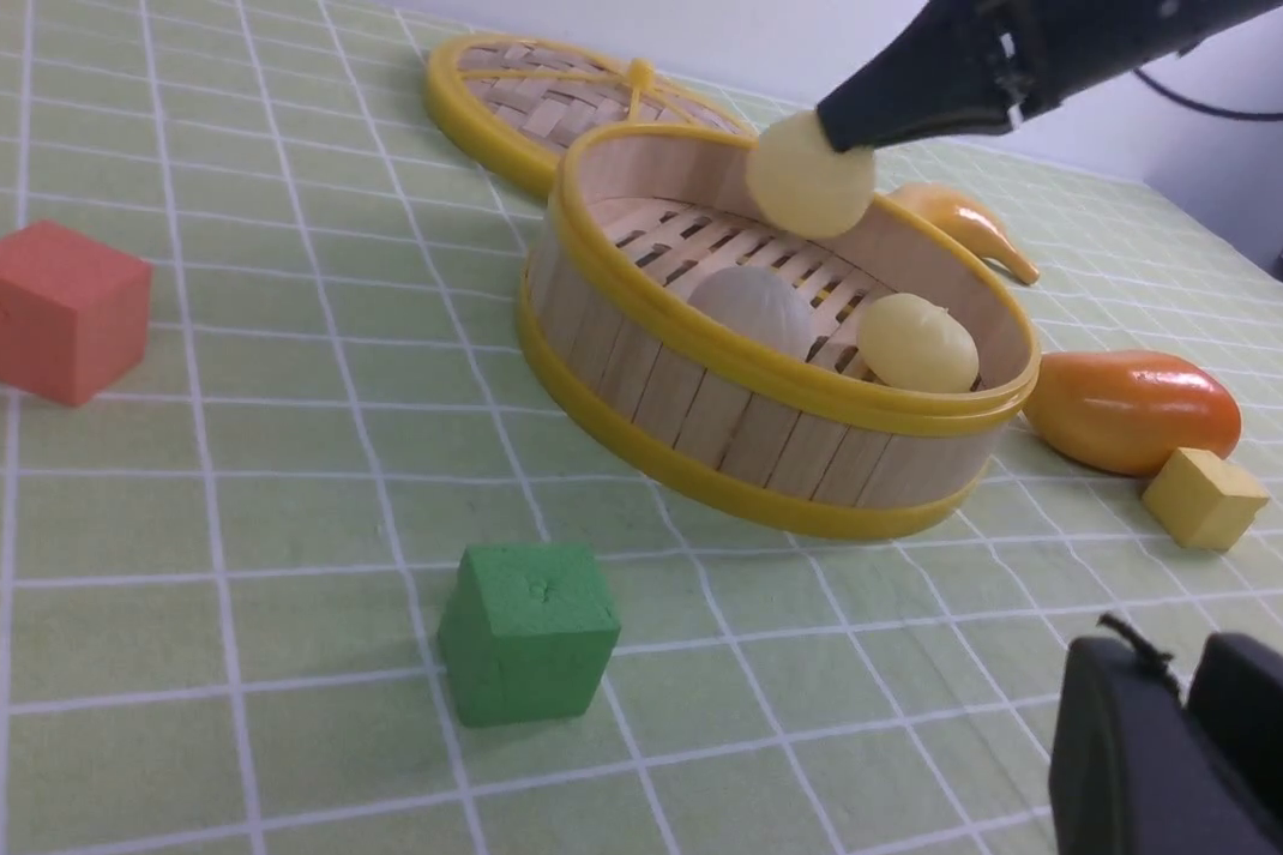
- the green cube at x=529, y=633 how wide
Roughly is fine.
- Approx. 5 cm
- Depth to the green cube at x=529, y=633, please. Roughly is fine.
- Approx. 27 cm
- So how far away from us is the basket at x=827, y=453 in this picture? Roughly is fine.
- Approx. 38 cm
